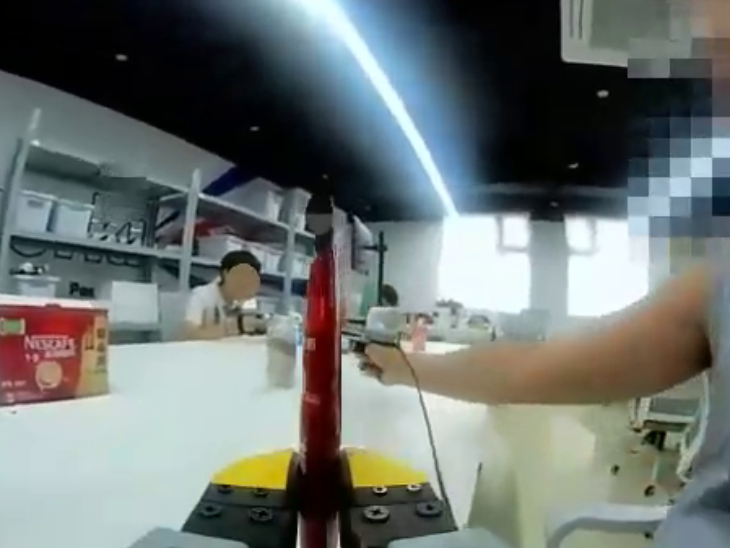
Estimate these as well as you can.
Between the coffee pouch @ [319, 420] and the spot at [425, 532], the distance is 0.05 metres.
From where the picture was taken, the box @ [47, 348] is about 0.37 metres away.
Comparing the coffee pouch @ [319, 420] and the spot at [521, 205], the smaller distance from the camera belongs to the coffee pouch @ [319, 420].
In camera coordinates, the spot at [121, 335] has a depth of 2.06 metres.
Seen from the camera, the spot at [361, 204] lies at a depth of 5.46 metres.
